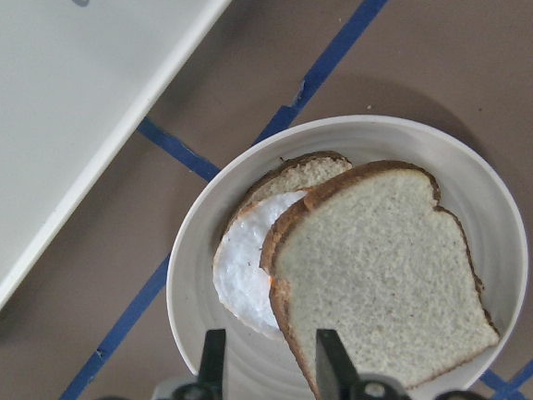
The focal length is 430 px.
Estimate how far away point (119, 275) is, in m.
0.256
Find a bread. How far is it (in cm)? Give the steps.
Location: (365, 258)
Edges: (280, 326), (465, 238)
Apparent span = √((465 − 280)² + (326 − 238)²) = 205 px
Real span ≈ 10.4 cm
Distance from the camera = focal length × real span / apparent span = 430 × 10.4 / 205 = 21.8 cm
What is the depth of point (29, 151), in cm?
23.1
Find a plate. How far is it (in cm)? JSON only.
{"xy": [267, 385], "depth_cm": 26.7}
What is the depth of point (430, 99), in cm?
22.8
